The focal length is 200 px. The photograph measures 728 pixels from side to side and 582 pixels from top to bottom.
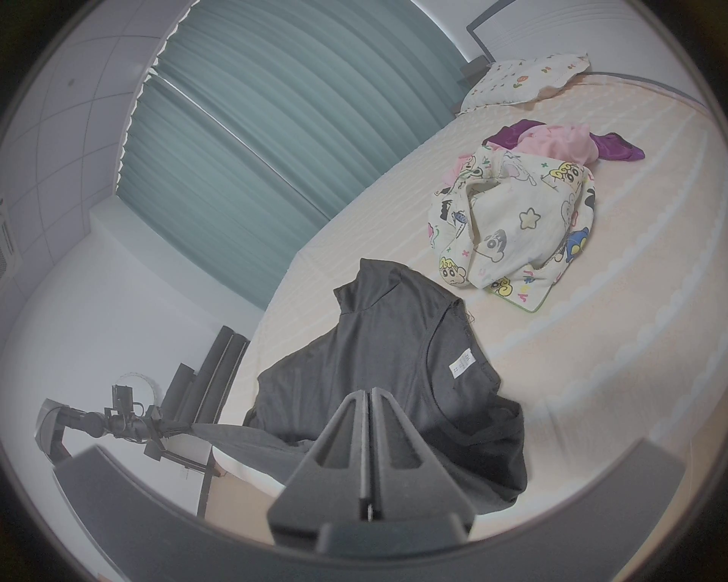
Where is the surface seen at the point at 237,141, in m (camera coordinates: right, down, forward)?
(-1.024, -1.225, 1.179)

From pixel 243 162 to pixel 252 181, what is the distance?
18.4cm

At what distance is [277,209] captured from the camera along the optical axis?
162.3cm

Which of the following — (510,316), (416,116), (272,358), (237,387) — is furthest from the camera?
(416,116)

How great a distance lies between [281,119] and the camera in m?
1.110

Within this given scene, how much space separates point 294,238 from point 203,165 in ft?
3.724

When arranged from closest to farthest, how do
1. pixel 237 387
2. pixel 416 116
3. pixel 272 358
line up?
1. pixel 272 358
2. pixel 237 387
3. pixel 416 116

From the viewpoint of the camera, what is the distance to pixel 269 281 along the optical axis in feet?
7.277

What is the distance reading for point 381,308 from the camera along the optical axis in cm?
35.0

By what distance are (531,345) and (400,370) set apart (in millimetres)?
156

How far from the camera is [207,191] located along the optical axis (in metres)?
1.432

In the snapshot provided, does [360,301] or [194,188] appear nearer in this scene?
[360,301]

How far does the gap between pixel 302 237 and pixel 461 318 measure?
5.999ft

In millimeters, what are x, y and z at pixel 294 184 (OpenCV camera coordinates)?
(-583, -895, 1472)

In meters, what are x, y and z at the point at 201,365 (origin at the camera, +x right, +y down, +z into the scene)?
(-1.711, 0.779, 1.631)

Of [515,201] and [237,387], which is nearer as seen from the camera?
[515,201]

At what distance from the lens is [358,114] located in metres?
1.120

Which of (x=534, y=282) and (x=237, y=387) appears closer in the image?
(x=534, y=282)

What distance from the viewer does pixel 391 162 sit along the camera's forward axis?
1.357m

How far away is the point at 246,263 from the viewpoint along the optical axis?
2028mm

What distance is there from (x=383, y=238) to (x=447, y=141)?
2.001ft

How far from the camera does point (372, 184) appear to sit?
1.139 m

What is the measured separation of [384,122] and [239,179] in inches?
51.03
